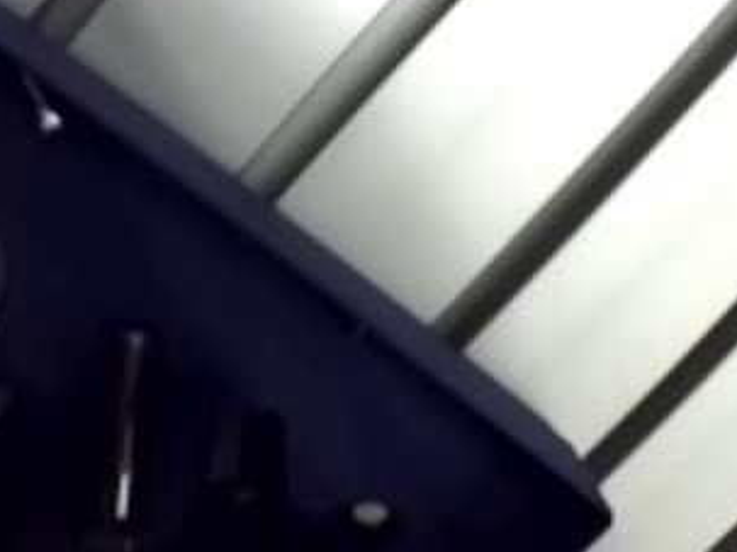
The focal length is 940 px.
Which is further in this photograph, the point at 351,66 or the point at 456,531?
the point at 456,531

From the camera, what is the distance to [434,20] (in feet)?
0.566

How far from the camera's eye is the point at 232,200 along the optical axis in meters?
0.149

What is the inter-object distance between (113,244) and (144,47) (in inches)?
1.48

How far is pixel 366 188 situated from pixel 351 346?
0.102ft

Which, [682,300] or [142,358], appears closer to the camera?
[142,358]

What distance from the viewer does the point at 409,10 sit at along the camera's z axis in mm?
175

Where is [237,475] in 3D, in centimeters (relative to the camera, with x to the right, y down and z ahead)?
(-2.1, 3.2, 14.7)

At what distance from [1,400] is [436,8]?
4.52 inches

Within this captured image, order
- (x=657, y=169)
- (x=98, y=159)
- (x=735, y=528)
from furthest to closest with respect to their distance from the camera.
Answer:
(x=735, y=528), (x=657, y=169), (x=98, y=159)

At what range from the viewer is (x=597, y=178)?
190mm

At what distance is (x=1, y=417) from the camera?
0.169 m

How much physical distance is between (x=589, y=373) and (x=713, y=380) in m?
0.032

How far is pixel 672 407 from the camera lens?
206mm

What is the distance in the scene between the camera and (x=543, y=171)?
0.182 m

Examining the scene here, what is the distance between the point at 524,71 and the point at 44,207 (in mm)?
94

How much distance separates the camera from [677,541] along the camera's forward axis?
0.712 feet

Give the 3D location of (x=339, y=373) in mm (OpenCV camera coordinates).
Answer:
(-6, 19, 184)

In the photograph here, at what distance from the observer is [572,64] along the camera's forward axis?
17.6cm

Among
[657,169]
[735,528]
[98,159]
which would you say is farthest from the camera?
[735,528]

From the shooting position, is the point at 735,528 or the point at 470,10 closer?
the point at 470,10

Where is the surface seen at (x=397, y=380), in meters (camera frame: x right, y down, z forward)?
(0.006, 0.021, 0.186)

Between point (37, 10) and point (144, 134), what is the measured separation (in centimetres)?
4.1
